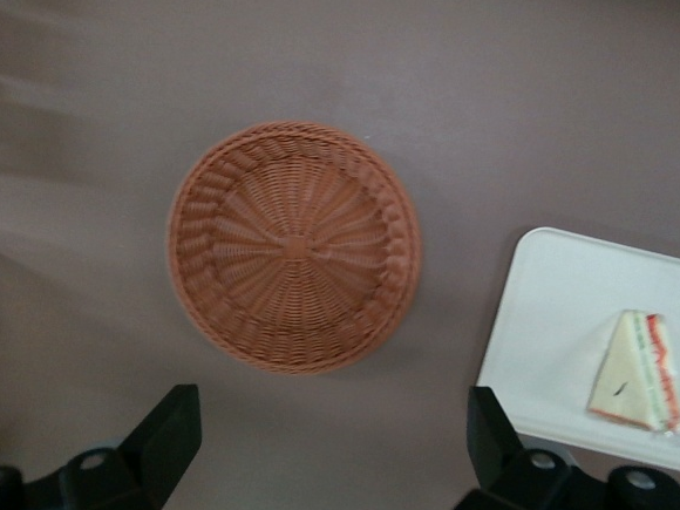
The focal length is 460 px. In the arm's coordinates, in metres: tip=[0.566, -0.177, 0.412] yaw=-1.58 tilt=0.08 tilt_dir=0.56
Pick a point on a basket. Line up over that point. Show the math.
Basket: at (293, 242)
Where the gripper would land: (373, 255)
Offset right in the picture: about -0.097 m
Offset up in the picture: about 0.017 m
Picture right, in the arm's axes = (cos(yaw), sin(yaw)) = (cos(-1.58), sin(-1.58)) = (-0.009, -1.000)
Picture up, in the arm's axes = (-sin(yaw), cos(yaw)) = (1.000, -0.009)
Move = offset right * picture right + offset up * picture up = -0.097 * (-0.009, -1.000) + 0.017 * (1.000, -0.009) = (0.018, 0.097) m
New position = tip + move = (0.566, -0.177) + (0.018, 0.097) = (0.584, -0.080) m
Length of the move = sqrt(0.018^2 + 0.097^2) = 0.099 m
Already lined up (within 0.02 m)? 0.099 >= 0.02, so no
